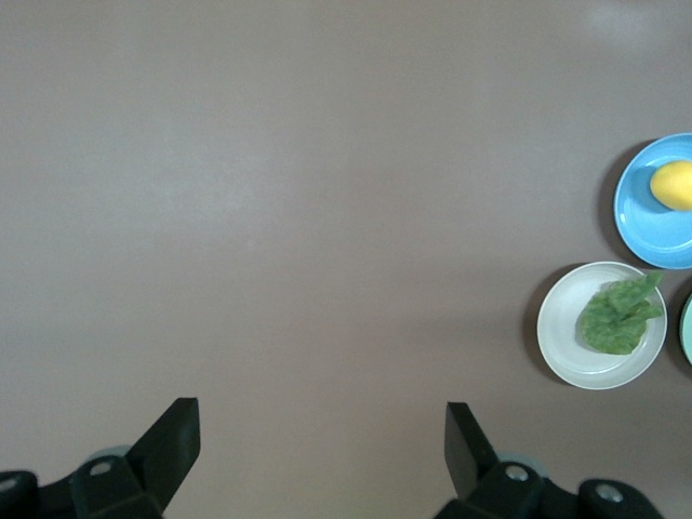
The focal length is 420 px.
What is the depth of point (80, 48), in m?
0.601
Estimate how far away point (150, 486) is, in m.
0.116
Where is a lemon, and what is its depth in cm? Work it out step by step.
Location: (673, 185)
Opposite edges: (670, 162), (670, 208)
Size in pixels = 208 − 162 = 46 px
Actual size ≈ 6.4 cm
Depth = focal length × actual size ÷ size in pixels = 420 × 6.4 ÷ 46 = 58.4 cm
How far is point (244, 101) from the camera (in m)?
0.611
